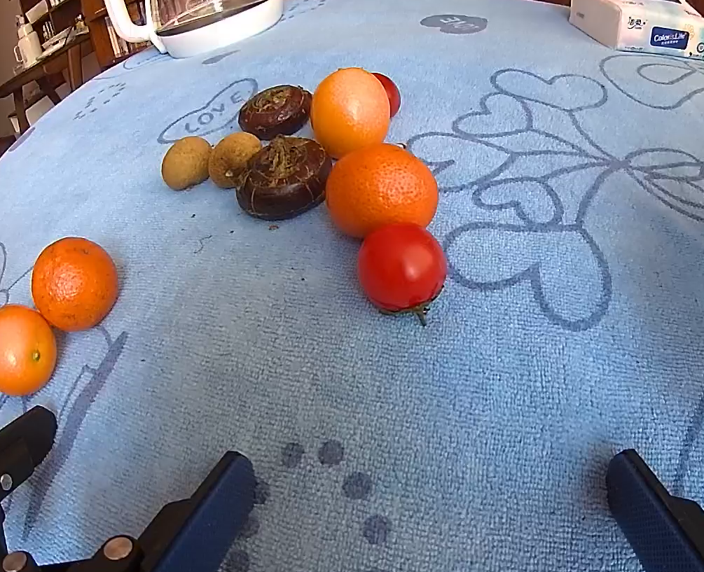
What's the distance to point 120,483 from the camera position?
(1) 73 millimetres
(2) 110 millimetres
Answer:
(2)
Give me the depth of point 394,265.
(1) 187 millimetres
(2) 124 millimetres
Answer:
(2)
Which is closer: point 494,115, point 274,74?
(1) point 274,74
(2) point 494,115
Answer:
(2)
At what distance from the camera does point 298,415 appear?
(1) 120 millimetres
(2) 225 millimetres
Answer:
(1)
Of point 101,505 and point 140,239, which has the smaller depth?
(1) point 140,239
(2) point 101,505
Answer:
(2)
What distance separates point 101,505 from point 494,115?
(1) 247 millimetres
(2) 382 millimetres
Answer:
(1)
